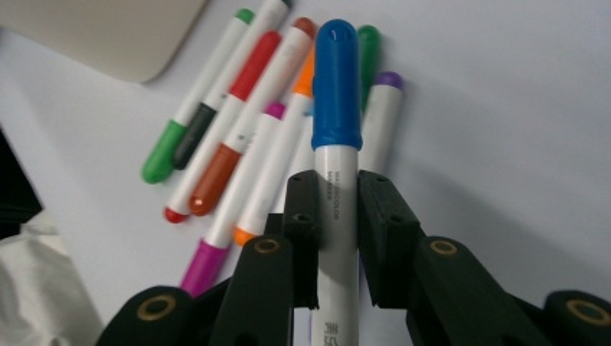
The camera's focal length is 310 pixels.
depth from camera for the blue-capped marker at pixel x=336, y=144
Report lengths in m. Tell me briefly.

Somewhere near 0.097 metres.

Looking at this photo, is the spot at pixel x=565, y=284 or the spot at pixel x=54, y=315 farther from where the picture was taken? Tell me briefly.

The spot at pixel x=54, y=315 is the more distant one.

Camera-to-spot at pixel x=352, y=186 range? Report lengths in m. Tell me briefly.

Around 0.096 metres.

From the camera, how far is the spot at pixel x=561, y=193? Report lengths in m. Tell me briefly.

Approximately 0.126 metres.

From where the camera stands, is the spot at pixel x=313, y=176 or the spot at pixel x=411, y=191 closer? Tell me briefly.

It looks like the spot at pixel x=313, y=176 is nearer.

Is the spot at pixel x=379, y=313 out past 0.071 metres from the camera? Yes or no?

Yes

